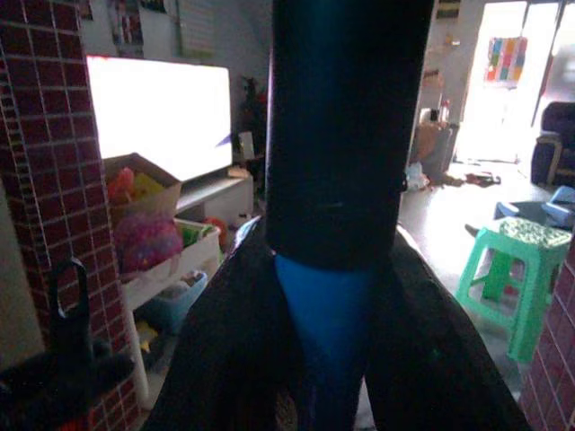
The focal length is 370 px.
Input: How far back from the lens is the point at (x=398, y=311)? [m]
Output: The depth is 0.063 metres.
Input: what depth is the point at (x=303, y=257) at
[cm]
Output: The depth is 6.2 centimetres.
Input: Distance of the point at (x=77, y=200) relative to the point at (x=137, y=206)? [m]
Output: Roughly 0.390 metres.
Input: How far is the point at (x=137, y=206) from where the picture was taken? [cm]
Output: The depth is 114.0 centimetres.
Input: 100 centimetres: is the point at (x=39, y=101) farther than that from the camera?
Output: Nope
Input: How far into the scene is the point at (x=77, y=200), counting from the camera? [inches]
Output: The depth is 29.6 inches.
